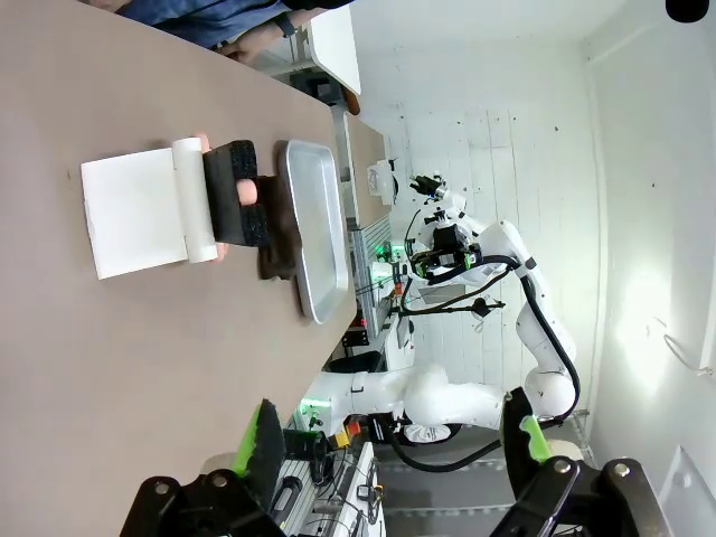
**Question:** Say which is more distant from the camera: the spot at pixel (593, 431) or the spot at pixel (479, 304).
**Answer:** The spot at pixel (593, 431)

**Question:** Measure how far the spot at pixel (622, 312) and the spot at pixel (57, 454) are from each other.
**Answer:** Around 3.71 m

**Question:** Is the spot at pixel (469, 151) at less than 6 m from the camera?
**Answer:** Yes

